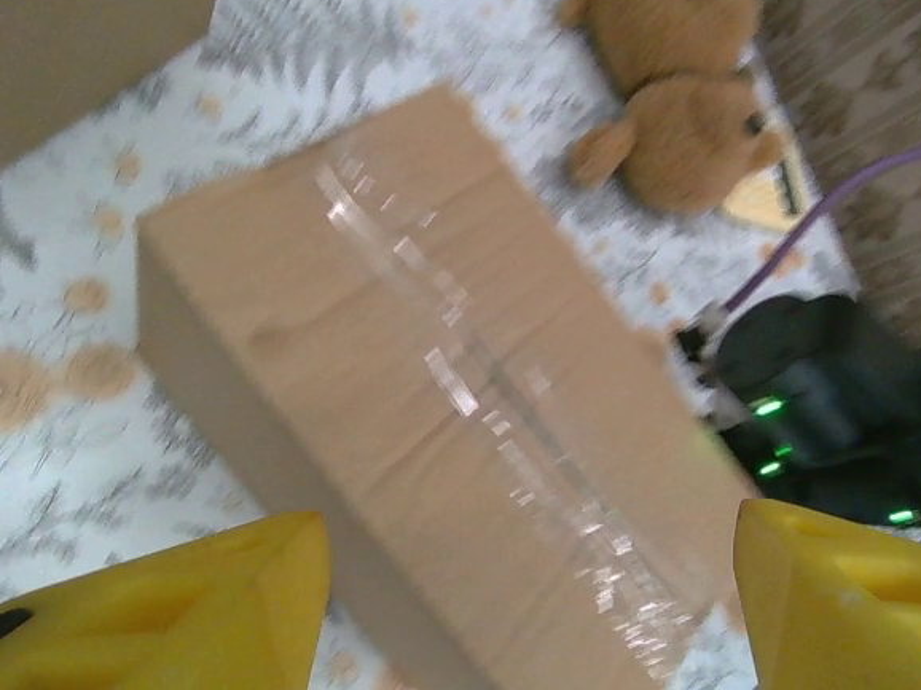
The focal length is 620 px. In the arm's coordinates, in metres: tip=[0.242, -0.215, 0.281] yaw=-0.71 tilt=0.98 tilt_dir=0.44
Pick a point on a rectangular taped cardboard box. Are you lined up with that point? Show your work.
Rectangular taped cardboard box: at (384, 340)
Where the gripper would land if it went straight down: (243, 566)
Error right in the image ≈ 0.010 m
Error up in the image ≈ 0.068 m
Image right, in the arm's axes = (cos(yaw), sin(yaw)) = (cos(-0.71), sin(-0.71)) = (0.758, -0.652)
Image up, in the arm's axes = (-sin(yaw), cos(yaw)) = (0.652, 0.758)
Move = error right × image right + error up × image up = 0.010 × (0.758, -0.652) + 0.068 × (0.652, 0.758) = (0.052, 0.045) m
New position = tip + move = (0.242, -0.215) + (0.052, 0.045) = (0.294, -0.170) m
Distance to move = √(0.052² + 0.045²) = 0.069 m
Lined up (within 0.02 m)? 0.069 ≥ 0.02, so no
